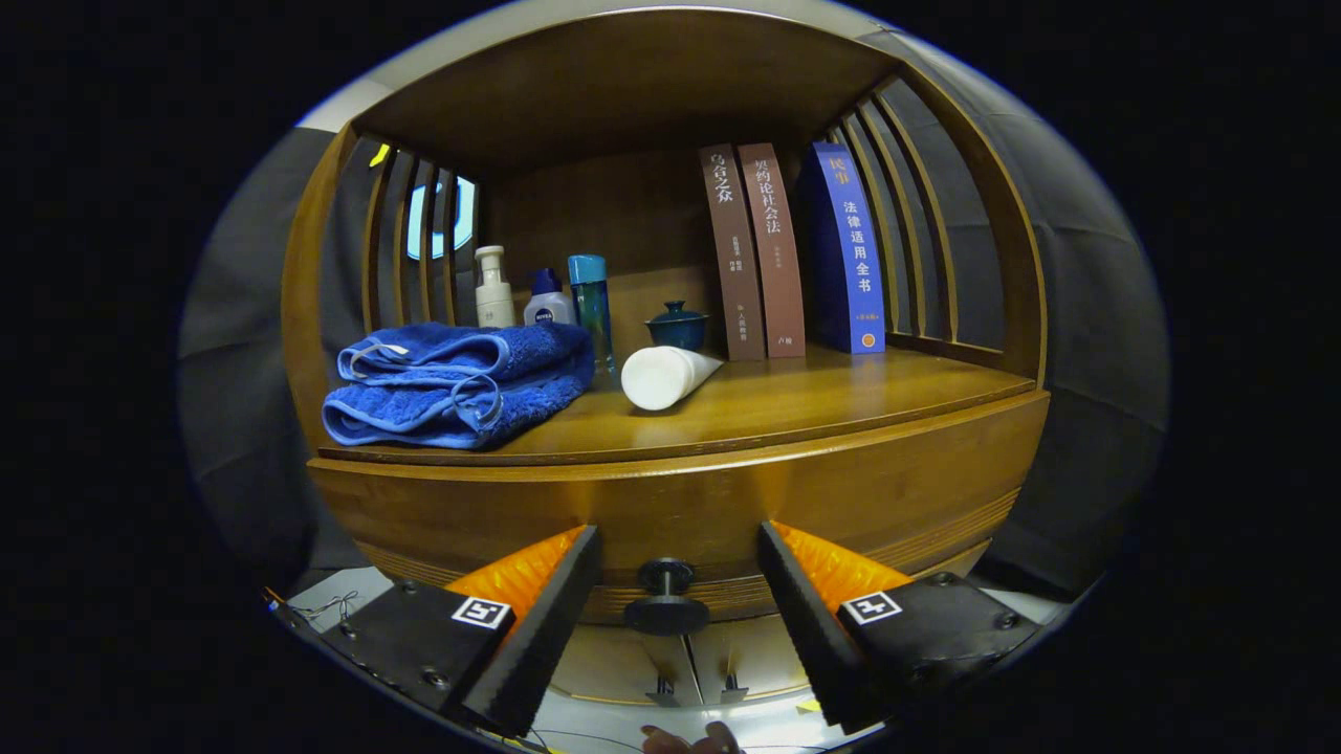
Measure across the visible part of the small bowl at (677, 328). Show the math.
True size ≈ 6.2 cm
Edge pixels: (650, 319), (705, 328)
Size in the image = √((705 − 650)² + (328 − 319)²) = 56 px
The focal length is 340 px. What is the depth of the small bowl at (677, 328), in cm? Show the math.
Distance = focal length × true size / size in the image = 340 × 6.2 / 56 = 37.6 cm
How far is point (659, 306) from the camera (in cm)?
47.2
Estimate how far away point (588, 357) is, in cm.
29.5
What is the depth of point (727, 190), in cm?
28.3
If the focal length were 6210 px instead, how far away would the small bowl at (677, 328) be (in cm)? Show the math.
Distance = focal length × true size / size in the image = 6210 × 6.2 / 56 = 687.5 cm
